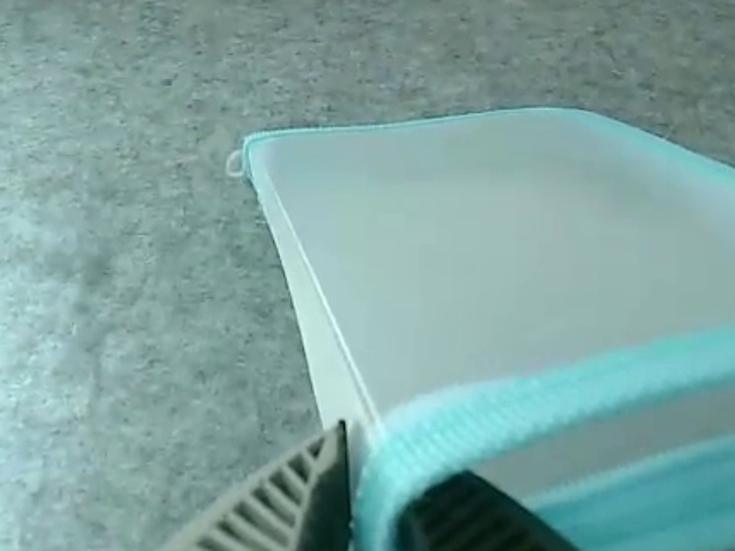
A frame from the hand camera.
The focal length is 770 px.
Depth-wise, pixel (114, 493) or pixel (507, 438): which comes first?
pixel (507, 438)
From this vantage point, how far off is pixel (198, 318)? (in meters)
0.265
How far does the camera sit from pixel (256, 448)? (in meters)
0.232
